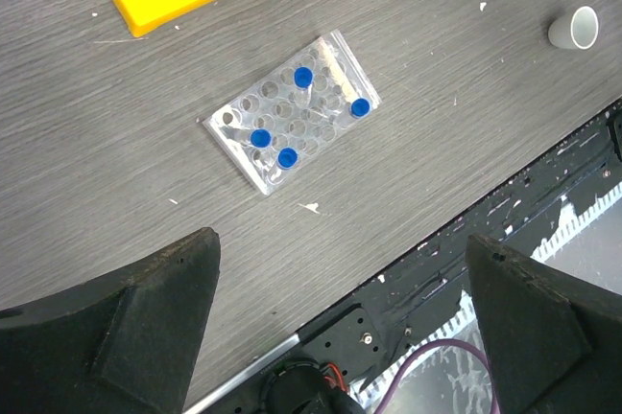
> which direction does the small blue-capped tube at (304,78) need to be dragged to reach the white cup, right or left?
Right
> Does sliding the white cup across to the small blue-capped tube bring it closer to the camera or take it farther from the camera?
Closer
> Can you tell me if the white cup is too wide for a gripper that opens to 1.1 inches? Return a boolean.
True
